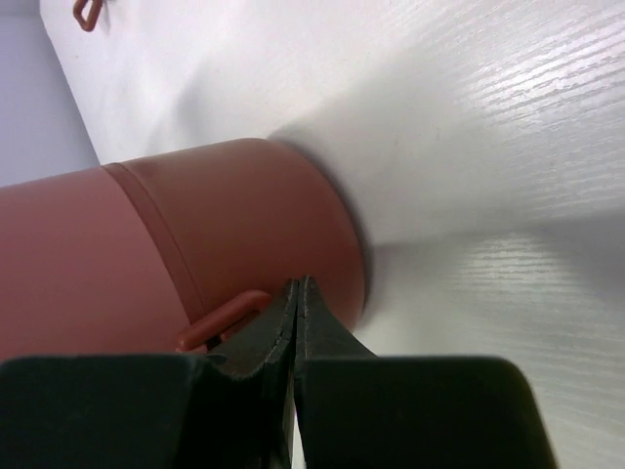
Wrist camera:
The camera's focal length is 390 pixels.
Subtracting the depth of the point at 531,317 from that of the point at 134,104 gives 30.8 cm.
The distance between the lens and the point at 334,225 is 18.6 cm.
The additional distance from the camera to the point at 548,308, beyond the point at 581,164, is 2.3 cm.
The distance from the camera to the point at 173,108 is 36.3 cm.
The 3D distance between the point at 173,108 and the point at 548,308 comes to 34.6 cm.
In this image, the depth of the point at 382,278 is roughly 20.7 cm.
